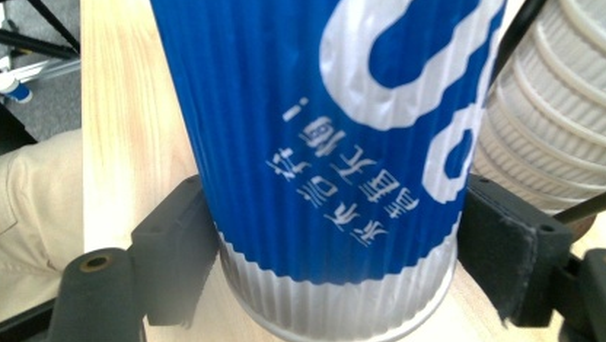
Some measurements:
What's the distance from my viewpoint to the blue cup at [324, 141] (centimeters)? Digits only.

4.9

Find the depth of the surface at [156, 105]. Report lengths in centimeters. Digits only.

26.6

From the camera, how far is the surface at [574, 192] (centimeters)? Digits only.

13.6

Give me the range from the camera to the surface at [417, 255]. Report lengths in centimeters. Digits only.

6.6

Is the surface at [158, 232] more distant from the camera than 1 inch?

Yep

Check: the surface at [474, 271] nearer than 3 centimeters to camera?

Nope

